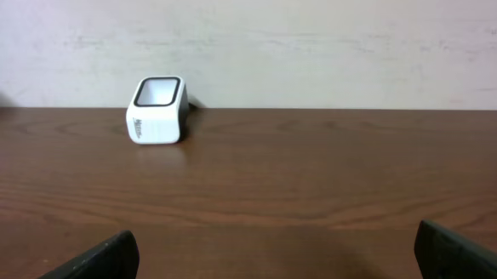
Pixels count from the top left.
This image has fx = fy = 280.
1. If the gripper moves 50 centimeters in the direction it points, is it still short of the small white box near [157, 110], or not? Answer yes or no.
No.
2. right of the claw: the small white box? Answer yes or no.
No.
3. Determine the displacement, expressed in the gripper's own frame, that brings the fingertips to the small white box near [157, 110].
18.8 centimeters left, 5.8 centimeters down and 36.9 centimeters forward.
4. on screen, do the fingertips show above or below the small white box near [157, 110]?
Below.
